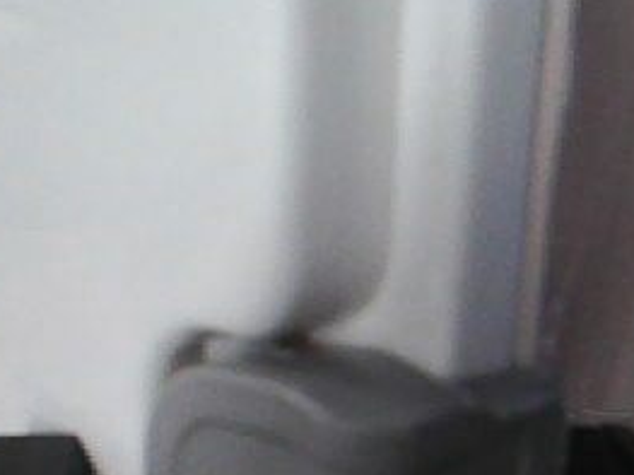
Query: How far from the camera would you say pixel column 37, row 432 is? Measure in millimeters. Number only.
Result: 122
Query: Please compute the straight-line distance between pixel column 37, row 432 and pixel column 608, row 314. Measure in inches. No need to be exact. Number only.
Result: 2
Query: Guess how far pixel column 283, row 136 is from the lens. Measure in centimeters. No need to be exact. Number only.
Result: 8
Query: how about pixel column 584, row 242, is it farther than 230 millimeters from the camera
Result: no
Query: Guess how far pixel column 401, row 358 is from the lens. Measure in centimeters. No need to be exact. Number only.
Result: 9
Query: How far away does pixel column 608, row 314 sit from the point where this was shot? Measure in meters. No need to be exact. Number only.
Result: 0.11
